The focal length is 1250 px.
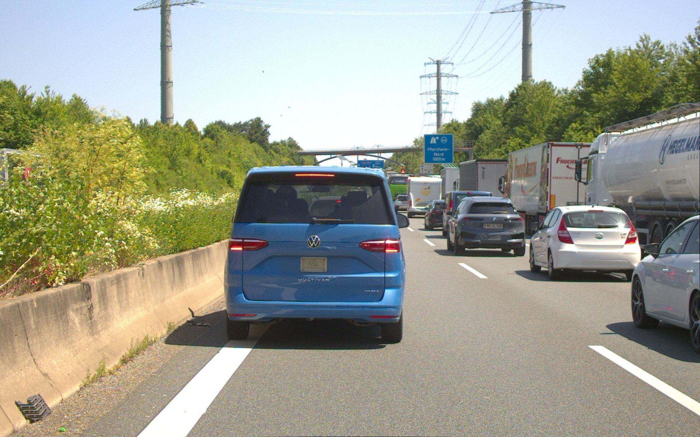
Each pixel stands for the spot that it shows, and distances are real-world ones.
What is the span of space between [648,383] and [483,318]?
5.98 meters

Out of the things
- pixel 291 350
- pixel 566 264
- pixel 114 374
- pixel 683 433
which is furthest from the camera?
pixel 566 264

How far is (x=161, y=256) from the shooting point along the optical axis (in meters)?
14.3

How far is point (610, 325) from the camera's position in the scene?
15.7 metres

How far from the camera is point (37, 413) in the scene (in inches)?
325

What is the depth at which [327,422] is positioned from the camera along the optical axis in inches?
334

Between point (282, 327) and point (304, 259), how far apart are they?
1.10 metres

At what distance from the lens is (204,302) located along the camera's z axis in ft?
54.1

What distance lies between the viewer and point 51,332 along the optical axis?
924 cm

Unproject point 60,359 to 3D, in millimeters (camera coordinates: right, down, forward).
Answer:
(-2155, 1088, 9368)

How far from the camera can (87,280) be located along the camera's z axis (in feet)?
35.4

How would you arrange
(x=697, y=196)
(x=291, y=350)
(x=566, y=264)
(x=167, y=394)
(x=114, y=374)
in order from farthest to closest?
(x=697, y=196) → (x=566, y=264) → (x=291, y=350) → (x=114, y=374) → (x=167, y=394)

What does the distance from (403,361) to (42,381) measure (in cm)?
416

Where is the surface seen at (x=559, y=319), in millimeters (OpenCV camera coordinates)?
(2793, 1389, 16469)

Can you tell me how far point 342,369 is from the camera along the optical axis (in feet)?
37.0

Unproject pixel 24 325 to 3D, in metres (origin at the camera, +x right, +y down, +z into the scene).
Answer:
(-2.22, 0.76, 8.59)

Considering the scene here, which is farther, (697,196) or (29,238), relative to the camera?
(697,196)

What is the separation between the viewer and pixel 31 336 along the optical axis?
8776 mm

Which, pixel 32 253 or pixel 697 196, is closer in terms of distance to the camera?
pixel 32 253

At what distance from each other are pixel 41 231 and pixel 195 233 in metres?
7.10

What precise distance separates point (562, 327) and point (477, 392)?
5.67 meters

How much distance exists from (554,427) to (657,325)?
6.72 meters

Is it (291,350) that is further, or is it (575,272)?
(575,272)
